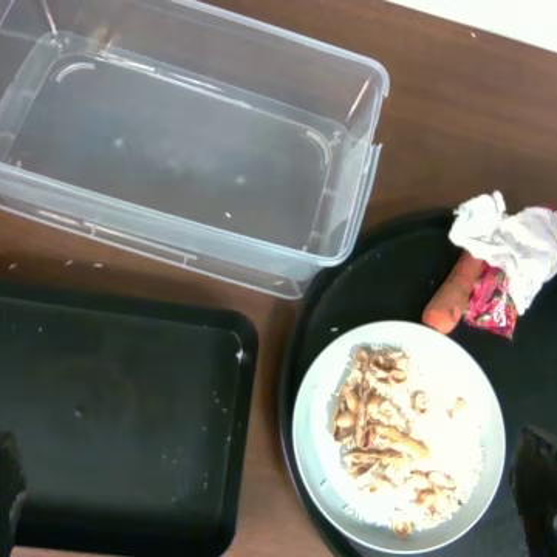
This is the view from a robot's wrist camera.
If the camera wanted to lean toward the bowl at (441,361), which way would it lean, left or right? Right.
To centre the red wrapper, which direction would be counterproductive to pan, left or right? Left.
